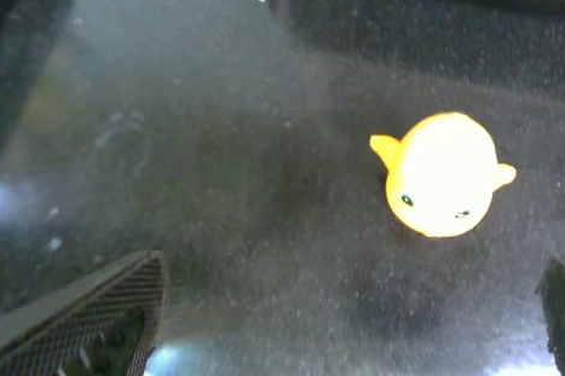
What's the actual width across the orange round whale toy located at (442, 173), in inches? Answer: Roughly 2.7 in.
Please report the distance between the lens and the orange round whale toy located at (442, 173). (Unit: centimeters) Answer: I'd estimate 20.8 cm.
